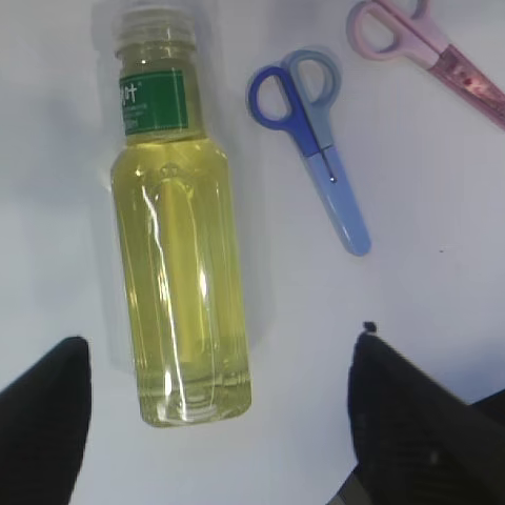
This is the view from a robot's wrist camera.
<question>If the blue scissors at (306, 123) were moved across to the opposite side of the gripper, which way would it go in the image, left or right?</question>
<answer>Left.</answer>
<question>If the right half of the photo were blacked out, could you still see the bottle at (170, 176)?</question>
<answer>Yes.</answer>
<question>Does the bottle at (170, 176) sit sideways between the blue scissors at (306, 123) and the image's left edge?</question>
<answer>Yes.</answer>
